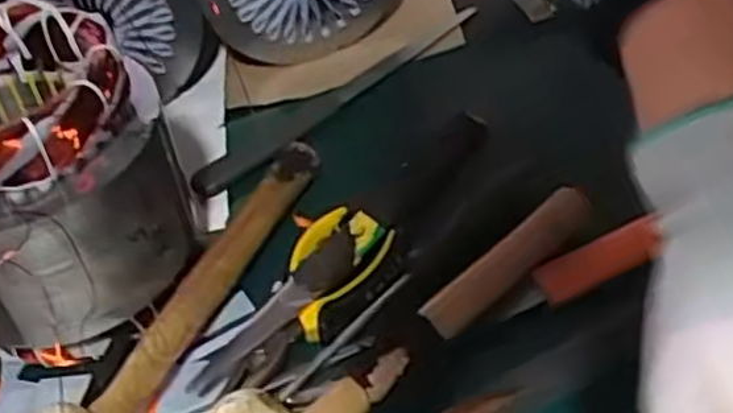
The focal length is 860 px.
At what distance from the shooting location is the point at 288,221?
20.90 inches

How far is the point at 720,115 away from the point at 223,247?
0.32 m

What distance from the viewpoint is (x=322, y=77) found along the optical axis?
2.326 ft

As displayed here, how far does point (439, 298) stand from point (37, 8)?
261 millimetres

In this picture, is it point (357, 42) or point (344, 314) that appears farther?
point (357, 42)

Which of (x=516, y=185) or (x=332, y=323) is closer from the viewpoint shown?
(x=332, y=323)

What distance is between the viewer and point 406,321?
1.552ft

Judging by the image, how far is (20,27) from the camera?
1.494 feet

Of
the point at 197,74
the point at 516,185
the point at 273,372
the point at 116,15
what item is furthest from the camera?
the point at 197,74

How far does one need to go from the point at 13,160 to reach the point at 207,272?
0.14m

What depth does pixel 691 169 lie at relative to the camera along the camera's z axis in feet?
0.88

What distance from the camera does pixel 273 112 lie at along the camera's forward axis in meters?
0.65

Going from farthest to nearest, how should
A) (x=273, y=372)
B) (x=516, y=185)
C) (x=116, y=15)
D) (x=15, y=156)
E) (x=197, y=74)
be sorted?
(x=197, y=74)
(x=116, y=15)
(x=516, y=185)
(x=273, y=372)
(x=15, y=156)

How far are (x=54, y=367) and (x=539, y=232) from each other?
28.6 centimetres

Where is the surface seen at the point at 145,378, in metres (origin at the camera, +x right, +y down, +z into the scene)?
(-0.113, 0.088, 0.443)

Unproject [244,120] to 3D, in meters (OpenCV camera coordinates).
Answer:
(-0.092, -0.064, 0.648)

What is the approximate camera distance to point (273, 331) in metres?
0.47

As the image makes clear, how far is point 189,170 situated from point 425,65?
201mm

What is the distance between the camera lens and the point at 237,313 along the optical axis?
52.6cm

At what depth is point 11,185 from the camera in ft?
1.33

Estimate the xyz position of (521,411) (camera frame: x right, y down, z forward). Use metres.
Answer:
(0.076, 0.100, 0.427)

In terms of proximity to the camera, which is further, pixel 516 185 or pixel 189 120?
pixel 189 120

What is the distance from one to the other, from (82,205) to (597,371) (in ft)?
0.88
